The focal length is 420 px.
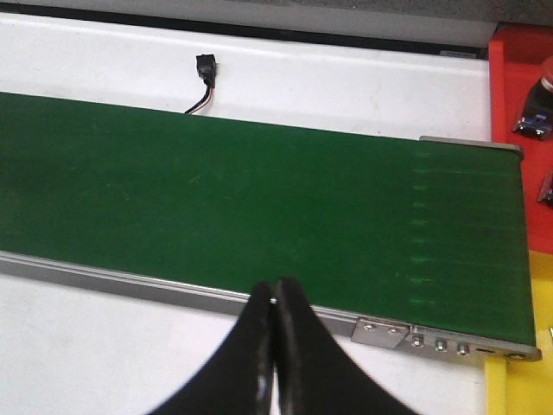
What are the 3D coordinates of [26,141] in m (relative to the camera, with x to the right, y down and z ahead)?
(-0.215, -0.049, 0.373)

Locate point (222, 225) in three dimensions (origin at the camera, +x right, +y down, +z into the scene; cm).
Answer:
(-3.9, 2.1, 32.0)

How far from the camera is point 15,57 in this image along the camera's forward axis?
529 millimetres

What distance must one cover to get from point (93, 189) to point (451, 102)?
358 millimetres

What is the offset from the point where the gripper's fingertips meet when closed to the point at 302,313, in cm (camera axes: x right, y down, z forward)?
(0.3, -0.7, -2.4)

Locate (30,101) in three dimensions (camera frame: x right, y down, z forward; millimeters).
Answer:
(-224, -88, 396)

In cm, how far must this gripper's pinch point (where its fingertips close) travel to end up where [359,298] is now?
18.2

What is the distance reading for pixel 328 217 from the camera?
31.7 cm

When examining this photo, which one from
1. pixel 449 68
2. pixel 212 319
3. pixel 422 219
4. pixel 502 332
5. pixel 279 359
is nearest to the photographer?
pixel 279 359

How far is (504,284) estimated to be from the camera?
0.933 ft

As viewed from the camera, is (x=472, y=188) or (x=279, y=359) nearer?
(x=279, y=359)

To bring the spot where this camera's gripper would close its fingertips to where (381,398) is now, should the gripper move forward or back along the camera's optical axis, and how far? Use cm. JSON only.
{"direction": "back", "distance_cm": 5.3}

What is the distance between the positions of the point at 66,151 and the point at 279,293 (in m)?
0.322

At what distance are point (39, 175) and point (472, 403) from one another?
1.246ft

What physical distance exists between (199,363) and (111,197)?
149 mm

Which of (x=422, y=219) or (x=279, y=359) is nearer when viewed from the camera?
(x=279, y=359)

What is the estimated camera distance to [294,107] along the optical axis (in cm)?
45.9

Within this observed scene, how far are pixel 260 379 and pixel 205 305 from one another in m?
0.282

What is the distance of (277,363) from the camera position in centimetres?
9.2

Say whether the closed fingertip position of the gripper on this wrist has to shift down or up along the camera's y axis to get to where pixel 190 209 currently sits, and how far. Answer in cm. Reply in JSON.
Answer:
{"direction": "up", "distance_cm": 2.3}

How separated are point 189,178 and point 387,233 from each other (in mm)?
159

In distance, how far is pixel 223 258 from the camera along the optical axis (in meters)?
0.307

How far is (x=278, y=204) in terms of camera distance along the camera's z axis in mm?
325

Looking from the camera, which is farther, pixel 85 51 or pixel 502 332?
pixel 85 51

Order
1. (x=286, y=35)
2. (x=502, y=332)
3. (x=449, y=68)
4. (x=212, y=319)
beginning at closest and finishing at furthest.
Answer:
(x=502, y=332) → (x=212, y=319) → (x=449, y=68) → (x=286, y=35)

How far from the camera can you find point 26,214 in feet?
1.103

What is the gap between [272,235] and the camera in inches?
12.35
